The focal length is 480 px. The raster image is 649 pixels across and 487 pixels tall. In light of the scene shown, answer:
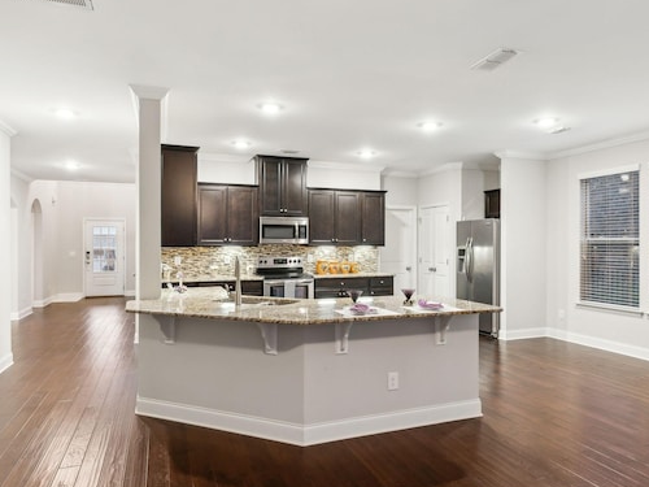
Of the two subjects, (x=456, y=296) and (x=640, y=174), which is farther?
(x=456, y=296)

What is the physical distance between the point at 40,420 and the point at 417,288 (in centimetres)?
627

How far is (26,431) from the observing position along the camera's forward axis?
11.9ft

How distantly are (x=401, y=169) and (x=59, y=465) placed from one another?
6.73m

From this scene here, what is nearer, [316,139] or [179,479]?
[179,479]

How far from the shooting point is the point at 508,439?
331 centimetres

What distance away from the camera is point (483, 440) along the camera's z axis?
331 cm

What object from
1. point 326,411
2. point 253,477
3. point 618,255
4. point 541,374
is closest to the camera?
point 253,477

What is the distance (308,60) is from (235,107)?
144 centimetres

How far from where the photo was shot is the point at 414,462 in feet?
9.83

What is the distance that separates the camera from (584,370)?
5023 millimetres

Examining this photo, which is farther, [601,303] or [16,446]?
[601,303]

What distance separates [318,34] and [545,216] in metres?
5.21

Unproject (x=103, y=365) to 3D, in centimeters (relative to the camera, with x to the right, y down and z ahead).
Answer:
(-246, 136, 555)

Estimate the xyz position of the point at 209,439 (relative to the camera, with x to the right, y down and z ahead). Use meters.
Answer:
(-0.79, 1.36, 3.41)

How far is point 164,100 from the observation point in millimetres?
4473

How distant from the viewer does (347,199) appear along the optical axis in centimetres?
783

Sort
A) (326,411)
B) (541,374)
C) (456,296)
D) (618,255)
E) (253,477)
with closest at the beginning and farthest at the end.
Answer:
(253,477) < (326,411) < (541,374) < (618,255) < (456,296)

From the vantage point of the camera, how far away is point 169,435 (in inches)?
138

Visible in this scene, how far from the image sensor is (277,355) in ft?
11.2

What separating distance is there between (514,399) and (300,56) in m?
3.34

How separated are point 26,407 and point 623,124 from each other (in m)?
6.44

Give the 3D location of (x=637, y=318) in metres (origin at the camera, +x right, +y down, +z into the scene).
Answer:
(3.78, 0.91, 5.60)
